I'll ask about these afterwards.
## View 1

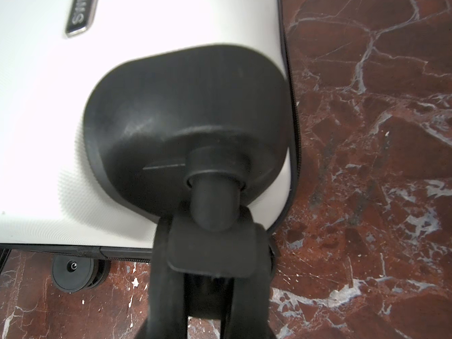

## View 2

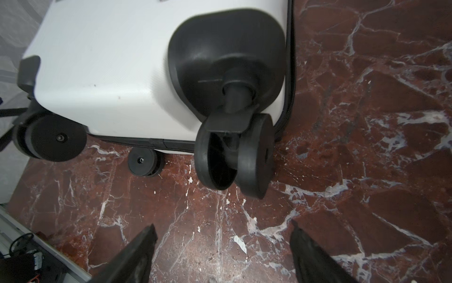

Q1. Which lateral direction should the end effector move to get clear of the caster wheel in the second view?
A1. right

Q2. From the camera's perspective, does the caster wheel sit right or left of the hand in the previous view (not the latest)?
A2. left

